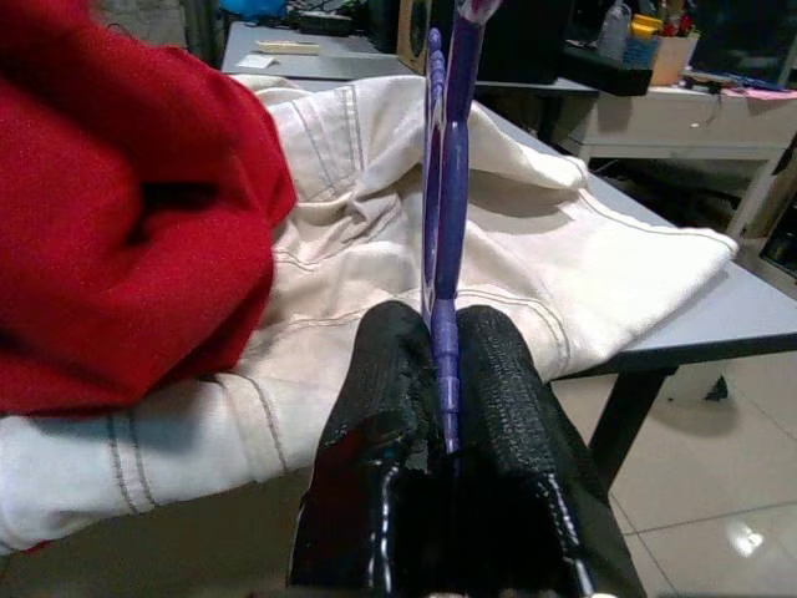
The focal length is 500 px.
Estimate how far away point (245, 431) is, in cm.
17.6
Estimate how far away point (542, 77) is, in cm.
92.8
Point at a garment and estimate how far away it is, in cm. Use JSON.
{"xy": [87, 243], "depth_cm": 13.0}
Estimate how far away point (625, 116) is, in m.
0.982
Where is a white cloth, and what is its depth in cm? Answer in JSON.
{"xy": [582, 274], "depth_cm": 32.0}
